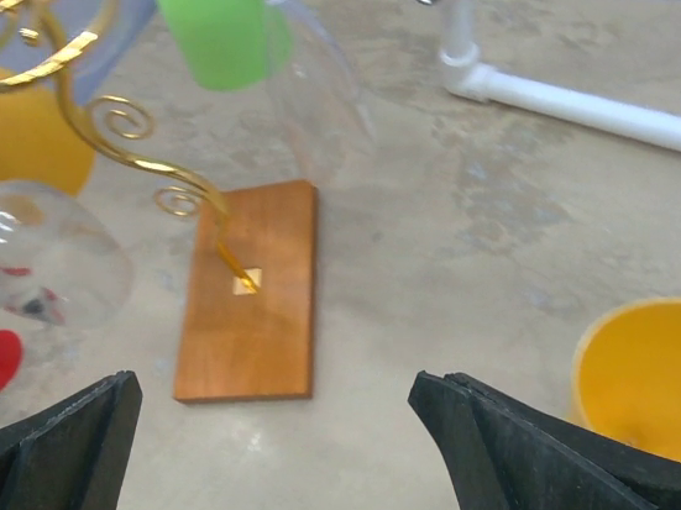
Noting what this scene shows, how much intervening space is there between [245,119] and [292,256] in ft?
0.714

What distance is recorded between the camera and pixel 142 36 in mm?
755

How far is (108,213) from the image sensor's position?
1.962 feet

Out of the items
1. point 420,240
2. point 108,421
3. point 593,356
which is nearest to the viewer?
point 108,421

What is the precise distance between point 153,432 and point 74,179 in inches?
9.15

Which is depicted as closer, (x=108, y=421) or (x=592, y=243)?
(x=108, y=421)

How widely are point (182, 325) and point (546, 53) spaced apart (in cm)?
44.2

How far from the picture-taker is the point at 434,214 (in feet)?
1.619

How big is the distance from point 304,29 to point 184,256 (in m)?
0.312

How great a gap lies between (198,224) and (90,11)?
0.397 m

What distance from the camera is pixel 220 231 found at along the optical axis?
15.74 inches

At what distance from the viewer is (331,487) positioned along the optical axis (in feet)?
1.304

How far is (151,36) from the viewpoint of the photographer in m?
0.750

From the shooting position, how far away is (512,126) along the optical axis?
1.706ft

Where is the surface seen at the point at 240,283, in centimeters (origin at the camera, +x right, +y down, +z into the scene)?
(-9.2, 2.6, 48.3)

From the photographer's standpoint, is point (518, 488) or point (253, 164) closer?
point (518, 488)

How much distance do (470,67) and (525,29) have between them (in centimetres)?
10.8

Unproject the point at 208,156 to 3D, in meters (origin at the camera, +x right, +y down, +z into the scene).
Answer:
(-0.151, -0.112, 0.602)

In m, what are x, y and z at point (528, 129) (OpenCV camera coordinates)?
(0.172, -0.116, 0.515)

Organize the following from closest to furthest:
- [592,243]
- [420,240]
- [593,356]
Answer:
[593,356] → [592,243] → [420,240]

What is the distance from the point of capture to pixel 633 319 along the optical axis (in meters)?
0.254

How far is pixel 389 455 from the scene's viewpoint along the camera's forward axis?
40.0 centimetres

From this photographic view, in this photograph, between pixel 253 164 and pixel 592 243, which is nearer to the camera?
pixel 592 243
